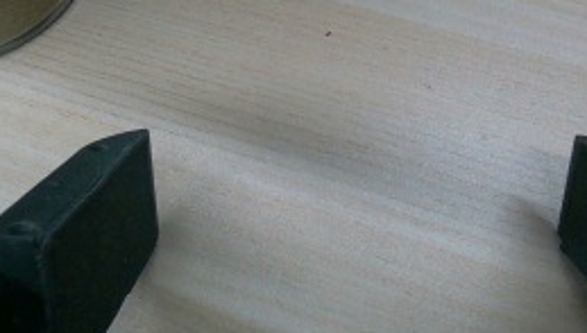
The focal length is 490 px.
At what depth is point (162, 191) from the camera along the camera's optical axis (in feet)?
0.355

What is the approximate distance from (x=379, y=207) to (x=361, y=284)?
16mm

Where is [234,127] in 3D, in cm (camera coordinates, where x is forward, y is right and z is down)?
(11.3, -1.3, -0.9)

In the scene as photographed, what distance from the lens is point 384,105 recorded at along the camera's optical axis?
11.4 cm

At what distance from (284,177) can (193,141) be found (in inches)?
0.89

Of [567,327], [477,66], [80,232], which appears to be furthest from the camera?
[477,66]

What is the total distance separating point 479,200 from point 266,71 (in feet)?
0.188

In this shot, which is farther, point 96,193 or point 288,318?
point 288,318

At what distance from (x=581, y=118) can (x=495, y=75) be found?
2.2cm

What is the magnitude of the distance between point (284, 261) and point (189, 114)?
0.135 ft

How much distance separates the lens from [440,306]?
3.79 inches

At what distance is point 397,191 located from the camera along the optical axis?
10.6cm

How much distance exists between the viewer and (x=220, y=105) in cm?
11.6

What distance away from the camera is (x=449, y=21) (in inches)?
4.88

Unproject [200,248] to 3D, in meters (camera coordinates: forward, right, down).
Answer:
(0.103, -0.019, 0.016)

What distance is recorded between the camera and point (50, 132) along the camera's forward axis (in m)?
0.115

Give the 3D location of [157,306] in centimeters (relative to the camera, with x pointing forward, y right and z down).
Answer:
(9.8, -2.6, 2.7)

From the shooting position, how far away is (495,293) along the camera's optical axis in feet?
0.317

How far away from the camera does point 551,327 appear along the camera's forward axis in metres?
0.094

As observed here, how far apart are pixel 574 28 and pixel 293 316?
10.0 centimetres

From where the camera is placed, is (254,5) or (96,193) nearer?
(96,193)

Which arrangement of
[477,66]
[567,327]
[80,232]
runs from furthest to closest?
[477,66] > [567,327] > [80,232]

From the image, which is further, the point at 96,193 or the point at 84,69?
the point at 84,69
